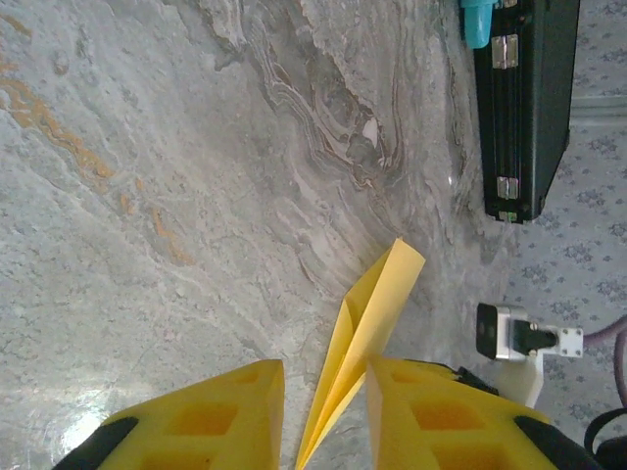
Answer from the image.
Pixel (444, 15) closer than 510mm to the lens?
yes
Which is nearer to us in this shot, pixel (401, 330) or pixel (109, 406)?
pixel (109, 406)
From the camera's point of view, which is nearer: pixel (321, 66) or pixel (424, 23)?
pixel (321, 66)
I wonder if pixel (92, 144) is further away from the camera than pixel (355, 376).
no
how far is it pixel (401, 330) to pixel (109, 406)
280mm
